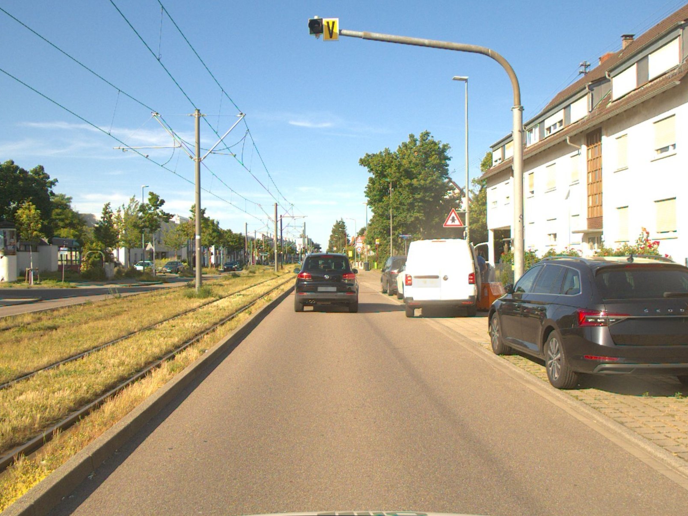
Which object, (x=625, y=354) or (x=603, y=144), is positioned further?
(x=603, y=144)

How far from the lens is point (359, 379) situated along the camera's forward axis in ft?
28.4

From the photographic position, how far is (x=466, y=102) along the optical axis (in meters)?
29.1

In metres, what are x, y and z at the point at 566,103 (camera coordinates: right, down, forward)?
(11.17, -7.40, 34.99)

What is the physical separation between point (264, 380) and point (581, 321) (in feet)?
12.5

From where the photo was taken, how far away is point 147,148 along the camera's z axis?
27.9 metres

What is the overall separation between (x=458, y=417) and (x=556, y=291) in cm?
262

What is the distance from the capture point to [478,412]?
681 centimetres

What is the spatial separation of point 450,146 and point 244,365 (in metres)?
57.8

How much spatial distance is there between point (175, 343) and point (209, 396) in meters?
5.25

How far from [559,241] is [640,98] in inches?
451

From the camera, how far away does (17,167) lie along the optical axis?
5411cm

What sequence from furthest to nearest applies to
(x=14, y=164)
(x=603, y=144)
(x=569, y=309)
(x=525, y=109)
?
1. (x=14, y=164)
2. (x=603, y=144)
3. (x=525, y=109)
4. (x=569, y=309)

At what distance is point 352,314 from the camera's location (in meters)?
18.8

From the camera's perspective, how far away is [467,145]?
2902cm

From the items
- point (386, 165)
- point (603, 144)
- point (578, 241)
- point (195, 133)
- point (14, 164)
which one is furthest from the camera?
point (386, 165)

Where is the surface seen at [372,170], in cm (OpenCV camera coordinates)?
(284, -829, 6901)

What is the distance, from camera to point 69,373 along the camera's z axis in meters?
9.09

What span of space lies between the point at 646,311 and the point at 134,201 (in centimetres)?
6480

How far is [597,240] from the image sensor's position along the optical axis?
30891 mm

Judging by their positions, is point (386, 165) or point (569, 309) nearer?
point (569, 309)

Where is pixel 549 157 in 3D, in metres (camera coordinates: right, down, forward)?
(10.98, -5.11, 37.15)

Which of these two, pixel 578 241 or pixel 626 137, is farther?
pixel 578 241
